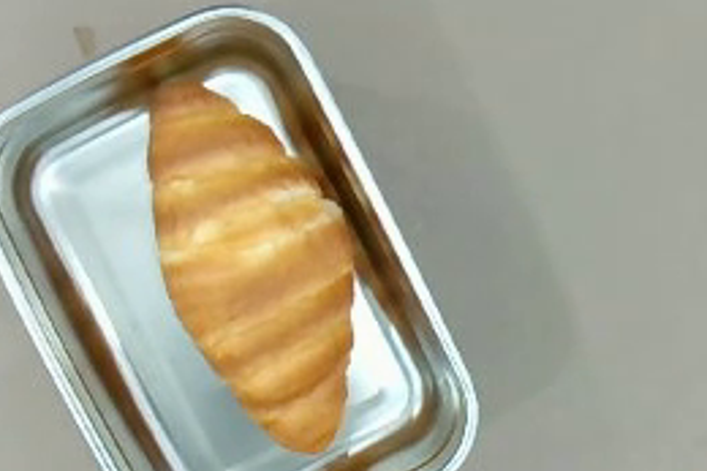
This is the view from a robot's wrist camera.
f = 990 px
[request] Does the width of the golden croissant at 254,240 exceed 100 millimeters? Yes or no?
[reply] No
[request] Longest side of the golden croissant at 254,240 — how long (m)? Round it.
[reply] Approximately 0.13 meters
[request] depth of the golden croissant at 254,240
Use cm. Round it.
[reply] Approximately 34 centimeters
